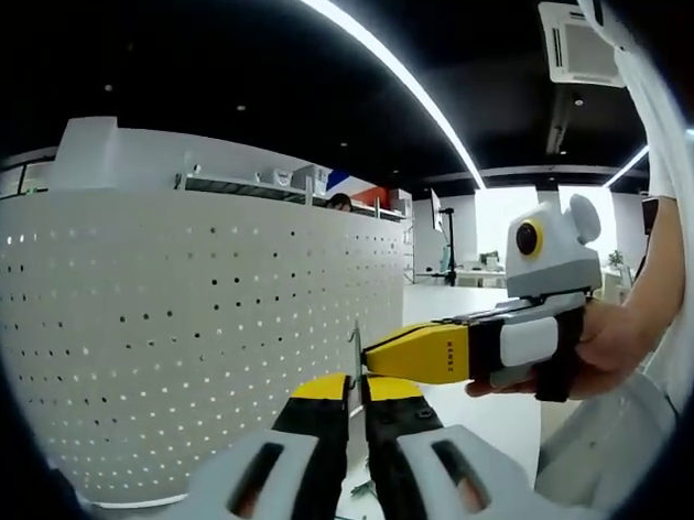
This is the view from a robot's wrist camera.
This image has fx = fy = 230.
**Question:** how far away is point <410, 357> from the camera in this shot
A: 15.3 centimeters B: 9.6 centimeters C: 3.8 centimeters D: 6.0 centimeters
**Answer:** B

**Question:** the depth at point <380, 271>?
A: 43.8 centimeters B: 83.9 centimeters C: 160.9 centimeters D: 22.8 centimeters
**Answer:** A

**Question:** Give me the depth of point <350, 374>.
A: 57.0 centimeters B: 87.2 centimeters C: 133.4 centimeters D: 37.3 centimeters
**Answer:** D

